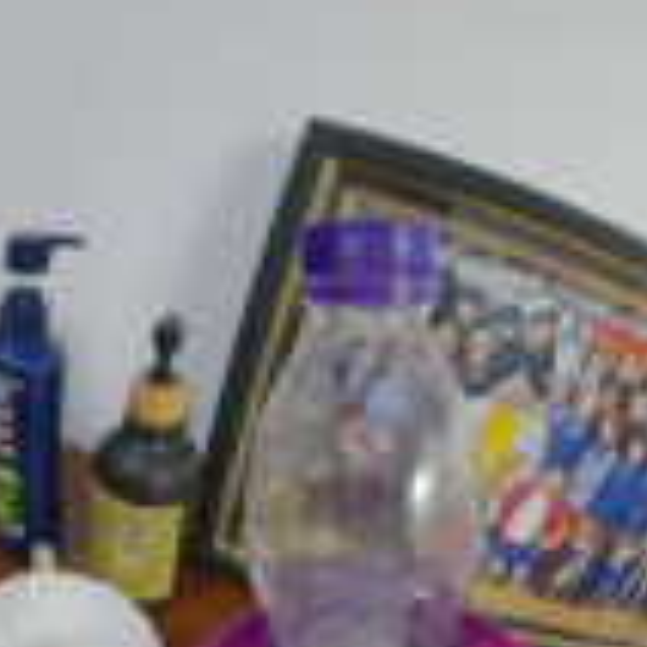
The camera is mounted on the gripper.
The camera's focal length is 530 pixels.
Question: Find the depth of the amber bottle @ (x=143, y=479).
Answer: 29.3 cm.

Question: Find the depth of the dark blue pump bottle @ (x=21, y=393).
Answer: 28.5 cm.

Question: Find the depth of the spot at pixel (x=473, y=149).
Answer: 38.1 cm.

